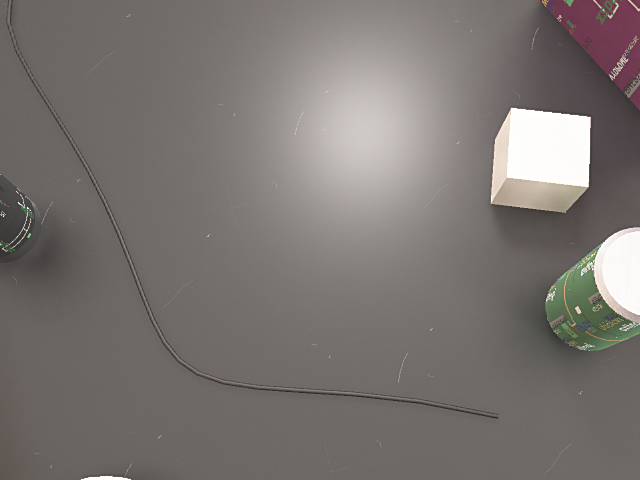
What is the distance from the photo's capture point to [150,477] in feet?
1.84

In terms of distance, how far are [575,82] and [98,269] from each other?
44.8 centimetres

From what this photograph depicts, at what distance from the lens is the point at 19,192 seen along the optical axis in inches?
23.24

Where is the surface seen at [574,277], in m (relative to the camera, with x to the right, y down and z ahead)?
(0.183, 0.027, 0.527)

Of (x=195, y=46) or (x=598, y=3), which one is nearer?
(x=598, y=3)

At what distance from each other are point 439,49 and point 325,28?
0.349 feet

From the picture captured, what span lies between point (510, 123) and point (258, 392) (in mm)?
292

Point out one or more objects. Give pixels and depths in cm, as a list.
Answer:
- box (541, 160): 57.0 cm

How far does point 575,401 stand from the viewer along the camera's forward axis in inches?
22.65

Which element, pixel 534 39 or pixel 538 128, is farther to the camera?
pixel 534 39

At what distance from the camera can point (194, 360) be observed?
58.8cm

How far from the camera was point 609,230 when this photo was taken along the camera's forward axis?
0.62m

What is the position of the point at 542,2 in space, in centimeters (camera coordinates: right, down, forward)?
(20.6, -22.0, 68.1)

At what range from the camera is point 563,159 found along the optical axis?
570mm

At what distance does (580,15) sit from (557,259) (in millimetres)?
218

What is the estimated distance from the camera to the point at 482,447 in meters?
0.57

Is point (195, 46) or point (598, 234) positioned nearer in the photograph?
point (598, 234)

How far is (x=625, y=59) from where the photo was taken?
2.053ft
